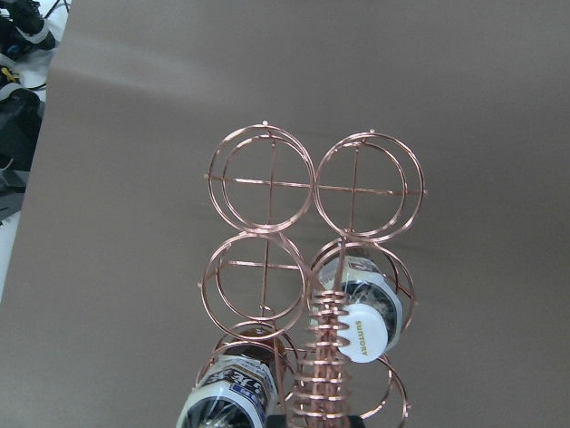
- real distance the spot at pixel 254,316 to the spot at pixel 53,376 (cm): 28
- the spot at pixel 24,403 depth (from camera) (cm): 56
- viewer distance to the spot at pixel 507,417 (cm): 53
